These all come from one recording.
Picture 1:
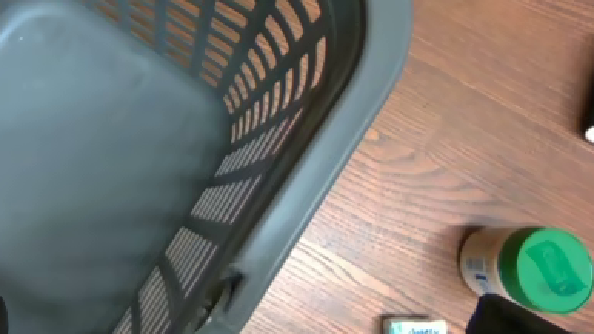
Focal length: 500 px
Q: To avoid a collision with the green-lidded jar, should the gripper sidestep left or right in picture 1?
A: left
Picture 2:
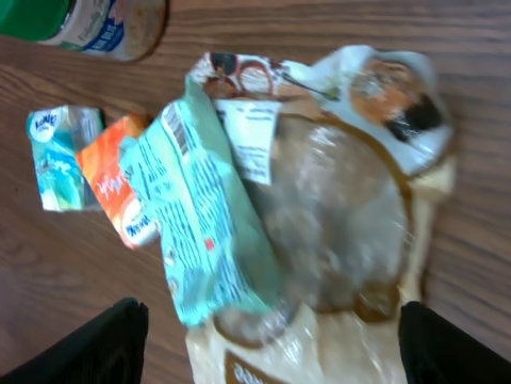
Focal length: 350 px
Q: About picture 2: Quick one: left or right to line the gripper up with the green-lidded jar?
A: left
